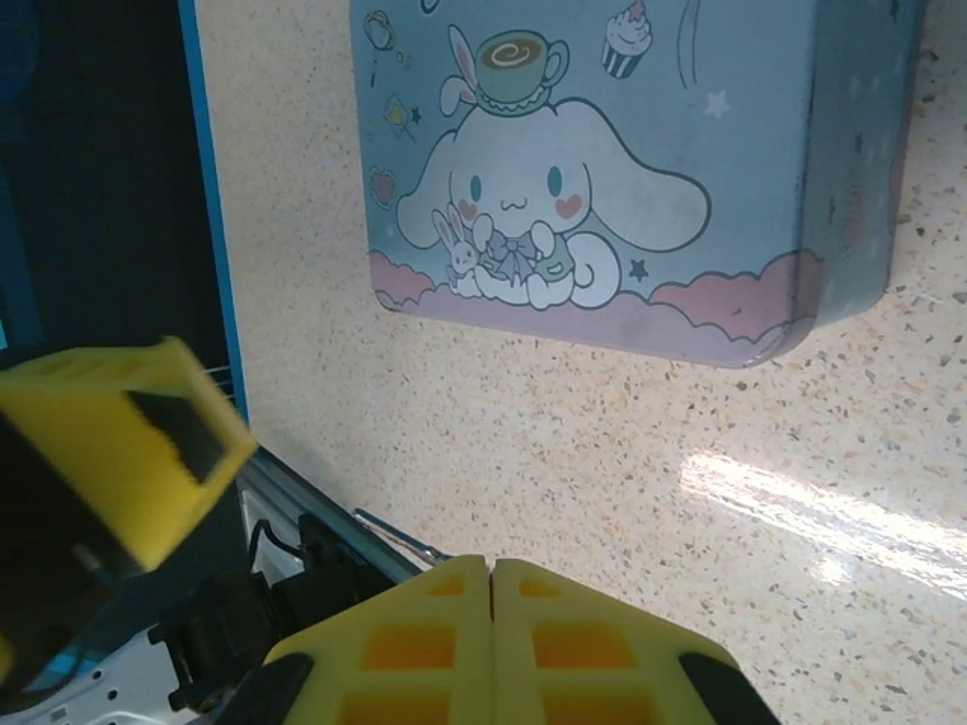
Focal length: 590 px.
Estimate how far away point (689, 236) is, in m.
0.139
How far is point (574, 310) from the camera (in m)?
0.171
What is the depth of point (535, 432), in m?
0.305
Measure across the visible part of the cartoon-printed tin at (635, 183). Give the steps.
Physical size ≈ 18.0 cm
Endpoints: (366, 183), (898, 183)
Size in pixels = 898 - 366 = 532 px
